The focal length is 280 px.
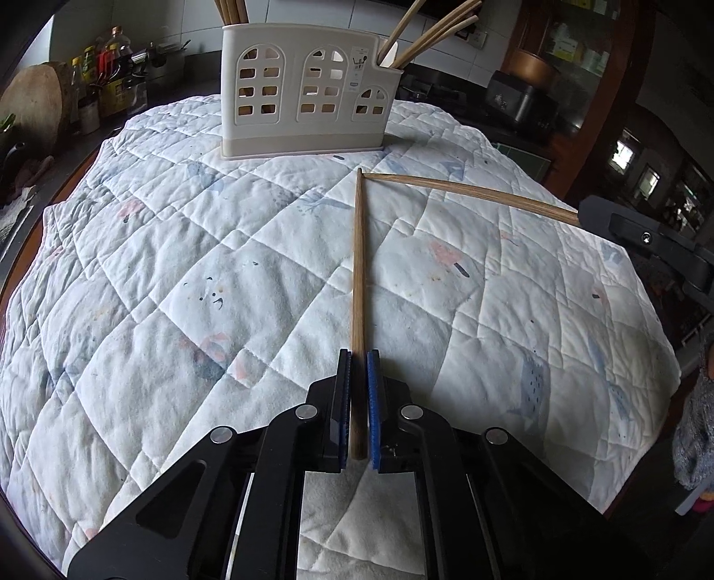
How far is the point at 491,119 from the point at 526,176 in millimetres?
687

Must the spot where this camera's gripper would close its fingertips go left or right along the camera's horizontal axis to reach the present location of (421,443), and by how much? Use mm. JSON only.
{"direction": "right", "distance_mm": 17}

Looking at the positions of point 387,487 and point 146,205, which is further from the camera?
point 146,205

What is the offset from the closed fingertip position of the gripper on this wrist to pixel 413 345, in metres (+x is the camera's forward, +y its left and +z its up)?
(0.012, -0.028, 0.004)

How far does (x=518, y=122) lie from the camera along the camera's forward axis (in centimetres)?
81.0

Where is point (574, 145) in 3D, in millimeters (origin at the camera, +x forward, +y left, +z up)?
(799, -935, 622)

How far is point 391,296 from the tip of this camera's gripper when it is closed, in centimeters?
4.6

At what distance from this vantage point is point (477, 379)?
135 mm

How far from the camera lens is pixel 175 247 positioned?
0.154 metres

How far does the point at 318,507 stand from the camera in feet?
0.277

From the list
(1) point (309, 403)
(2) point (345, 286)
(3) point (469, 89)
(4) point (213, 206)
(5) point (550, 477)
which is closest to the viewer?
(5) point (550, 477)

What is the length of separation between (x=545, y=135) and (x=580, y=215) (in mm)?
1203

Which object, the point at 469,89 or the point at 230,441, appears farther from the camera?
the point at 469,89

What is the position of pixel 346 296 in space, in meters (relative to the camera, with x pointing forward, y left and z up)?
(0.156, 0.008, -0.004)

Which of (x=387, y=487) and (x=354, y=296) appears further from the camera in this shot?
(x=354, y=296)

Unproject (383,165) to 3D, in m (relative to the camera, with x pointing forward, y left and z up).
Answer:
(0.277, -0.025, 0.133)

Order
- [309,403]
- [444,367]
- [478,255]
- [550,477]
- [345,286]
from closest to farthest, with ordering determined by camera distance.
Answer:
[550,477] < [309,403] < [444,367] < [345,286] < [478,255]

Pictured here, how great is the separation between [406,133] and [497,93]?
34.86 inches

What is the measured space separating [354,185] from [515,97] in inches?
41.61

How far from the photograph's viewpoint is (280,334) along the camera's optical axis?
13.3 cm

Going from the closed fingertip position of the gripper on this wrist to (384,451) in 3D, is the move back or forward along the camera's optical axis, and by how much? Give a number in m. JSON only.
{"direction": "back", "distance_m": 0.062}

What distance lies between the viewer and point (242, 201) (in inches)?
7.63

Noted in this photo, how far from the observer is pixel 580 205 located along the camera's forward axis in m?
0.099

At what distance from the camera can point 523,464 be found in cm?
5.2

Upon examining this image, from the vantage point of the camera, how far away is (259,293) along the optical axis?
0.144 m

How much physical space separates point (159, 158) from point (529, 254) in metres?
0.413

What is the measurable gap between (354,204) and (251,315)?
12.6cm
